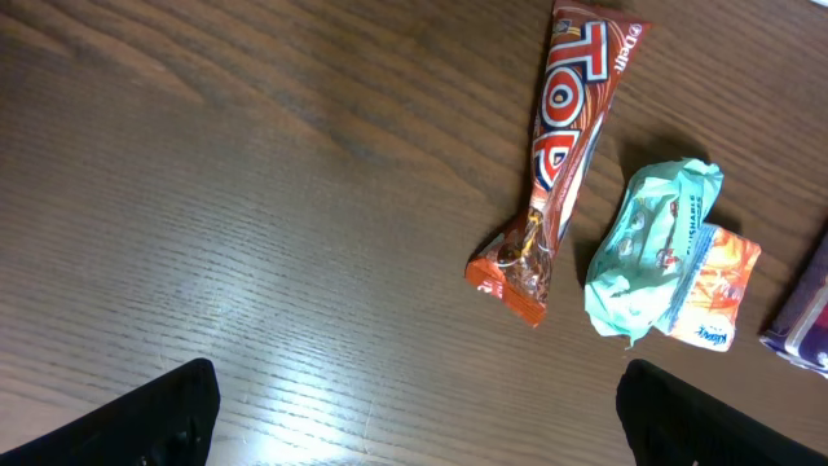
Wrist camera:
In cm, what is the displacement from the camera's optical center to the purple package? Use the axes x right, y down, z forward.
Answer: [26.8, 7.3, 29.5]
